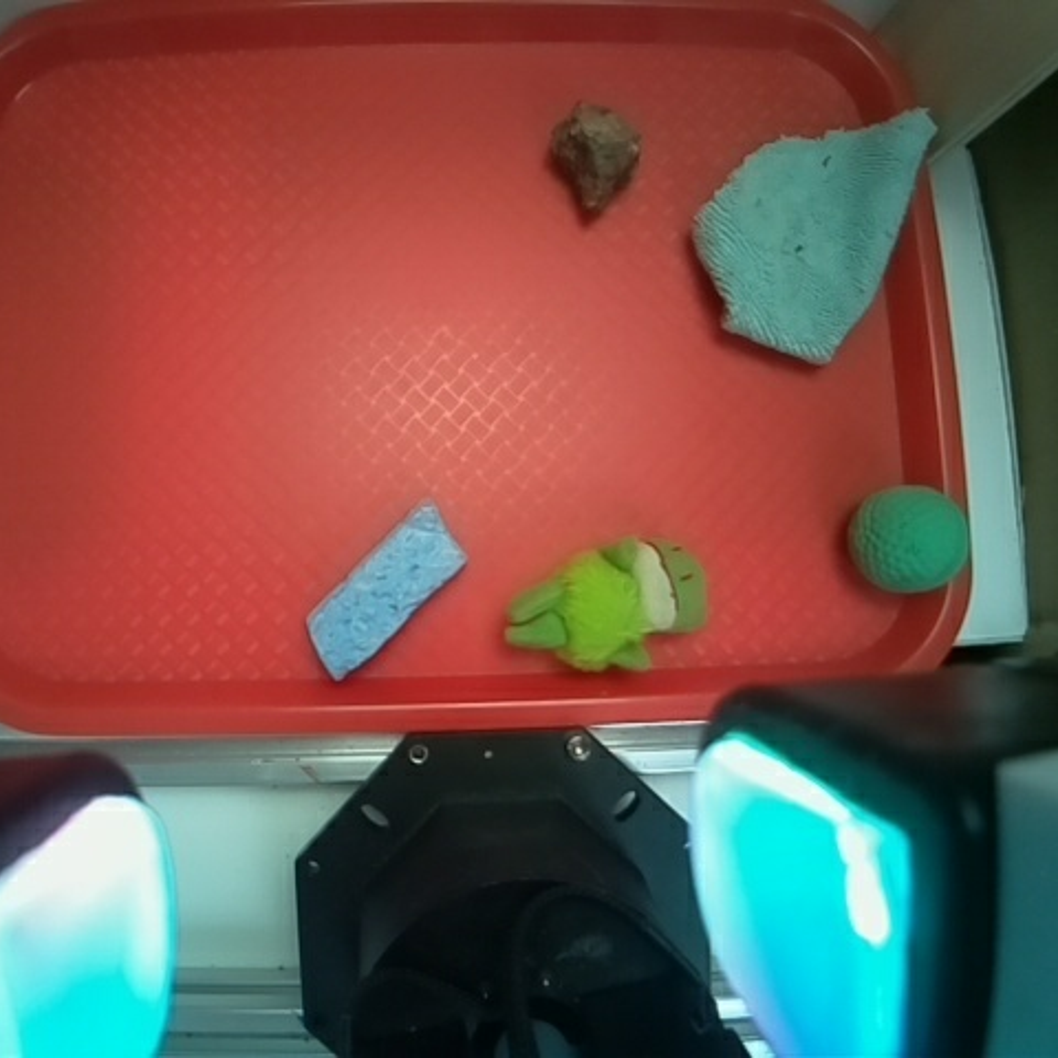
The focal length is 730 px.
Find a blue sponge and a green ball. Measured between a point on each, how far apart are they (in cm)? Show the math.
Blue sponge: pixel (386, 589), depth ≈ 26.8 cm
Green ball: pixel (911, 538), depth ≈ 25.1 cm
Difference across the image ≈ 18.8 cm
Depth difference = 26.8 − 25.1 = 1.7 cm
Straight-line distance = √(difference across the image² + depth difference²) = √(18.8² + 1.7²) = 18.9 cm
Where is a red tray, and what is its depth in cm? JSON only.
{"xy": [214, 331], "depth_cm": 29.0}
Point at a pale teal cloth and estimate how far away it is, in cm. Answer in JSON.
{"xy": [805, 230], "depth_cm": 29.1}
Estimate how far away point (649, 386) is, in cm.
29.1
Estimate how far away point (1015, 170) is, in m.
0.286
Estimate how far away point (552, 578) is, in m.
0.260
